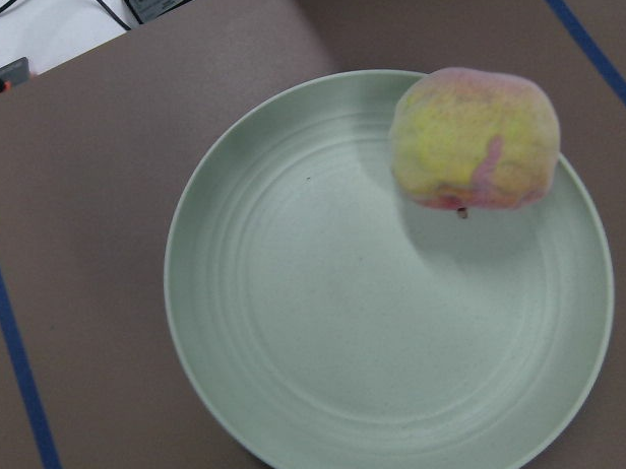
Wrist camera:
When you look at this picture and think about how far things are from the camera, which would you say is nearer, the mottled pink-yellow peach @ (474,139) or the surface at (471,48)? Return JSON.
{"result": "mottled pink-yellow peach @ (474,139)"}
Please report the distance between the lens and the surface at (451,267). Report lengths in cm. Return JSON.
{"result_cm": 26.6}
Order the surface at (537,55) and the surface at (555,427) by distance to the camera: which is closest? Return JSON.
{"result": "surface at (555,427)"}
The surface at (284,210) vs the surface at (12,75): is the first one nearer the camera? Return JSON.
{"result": true}
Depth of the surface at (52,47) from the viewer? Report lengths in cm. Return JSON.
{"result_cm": 46.1}
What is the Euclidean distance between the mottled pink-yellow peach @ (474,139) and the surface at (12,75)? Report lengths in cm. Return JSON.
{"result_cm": 43.4}
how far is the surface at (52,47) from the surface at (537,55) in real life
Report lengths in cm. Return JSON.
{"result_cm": 43.9}
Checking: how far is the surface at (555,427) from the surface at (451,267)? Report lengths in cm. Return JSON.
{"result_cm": 9.2}
